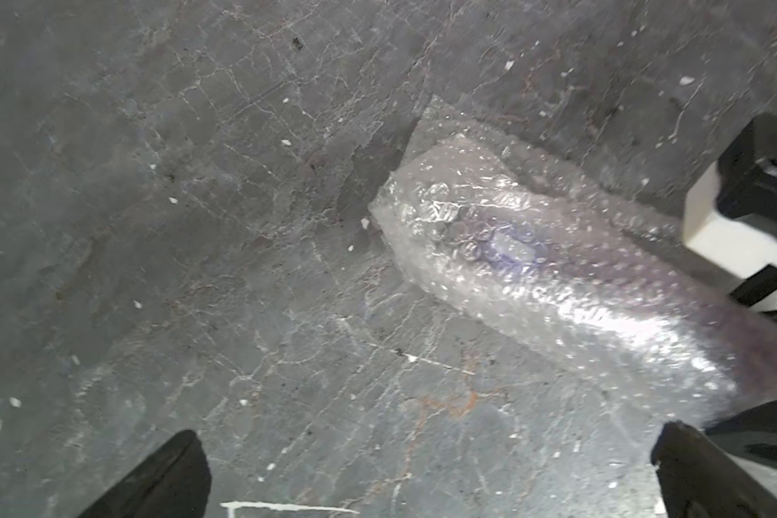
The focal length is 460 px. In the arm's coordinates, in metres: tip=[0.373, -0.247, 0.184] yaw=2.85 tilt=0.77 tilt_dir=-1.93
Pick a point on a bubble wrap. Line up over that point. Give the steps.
Bubble wrap: pixel (504, 230)
Spot straight below the gripper: (409, 392)
Gap right in the picture ≈ 0.045 m
Gap up in the picture ≈ 0.074 m
Picture right, in the arm's axes = (cos(yaw), sin(yaw)) = (cos(2.85), sin(2.85)) = (-0.958, 0.287)
Picture up, in the arm's axes = (-sin(yaw), cos(yaw)) = (-0.287, -0.958)
Move = gap right × picture right + gap up × picture up = 0.045 × (-0.958, 0.287) + 0.074 × (-0.287, -0.958) = (-0.064, -0.058) m
Goal = tip + move = (0.373, -0.247) + (-0.064, -0.058) = (0.309, -0.305) m
Distance to move = √((-0.064)² + (-0.058)²) = 0.086 m
Lined up already (within 0.02 m)? 0.086 ≥ 0.02, so no
